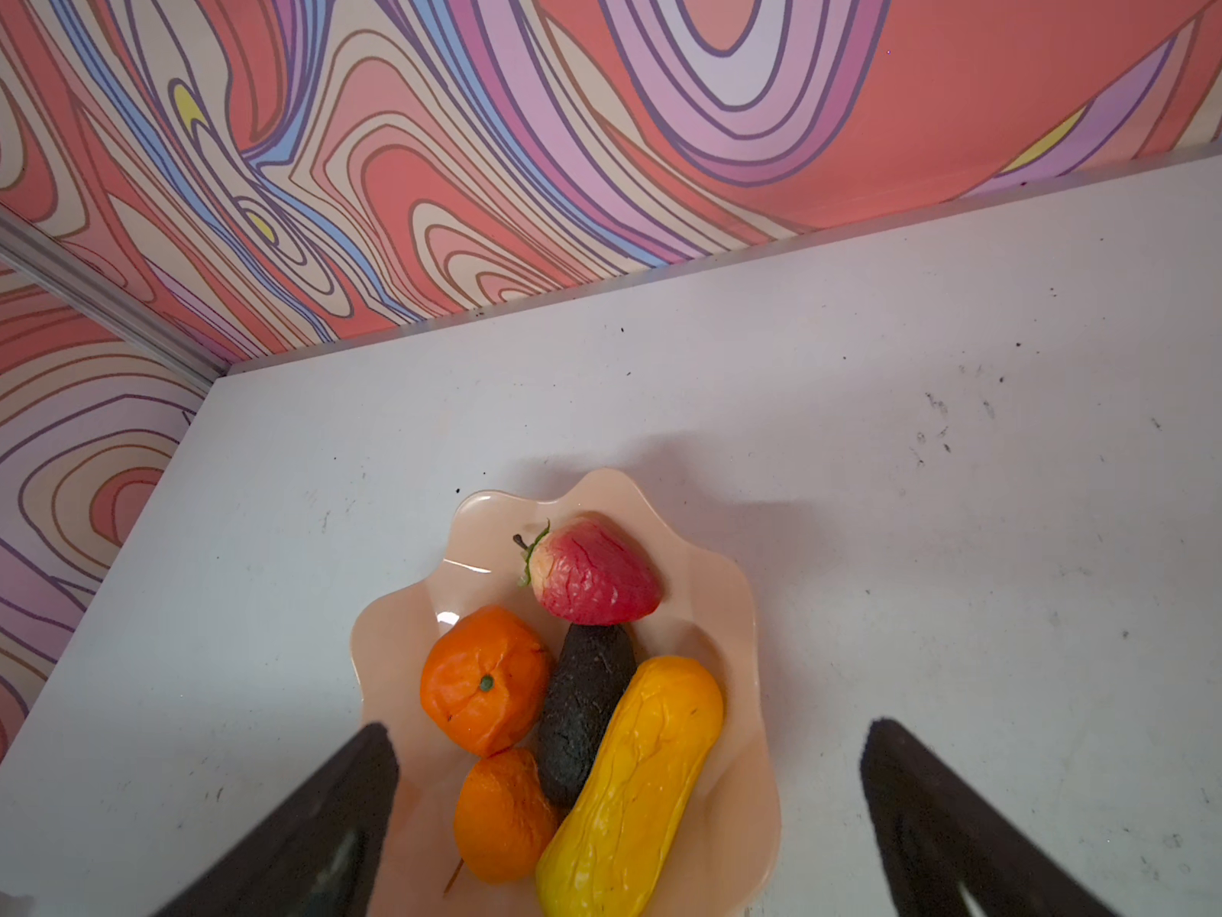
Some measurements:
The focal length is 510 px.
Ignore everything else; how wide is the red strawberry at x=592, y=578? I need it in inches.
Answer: The red strawberry at x=592, y=578: about 2.4 in.
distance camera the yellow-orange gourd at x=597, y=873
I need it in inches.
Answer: Depth: 8.5 in.
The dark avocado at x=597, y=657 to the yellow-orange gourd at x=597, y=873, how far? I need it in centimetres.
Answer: Approximately 8.6 cm.
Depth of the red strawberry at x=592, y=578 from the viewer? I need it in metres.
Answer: That's 0.269 m.
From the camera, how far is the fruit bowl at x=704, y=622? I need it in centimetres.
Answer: It's roughly 27.0 cm from the lens.
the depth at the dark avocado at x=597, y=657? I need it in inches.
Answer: Approximately 10.8 in.
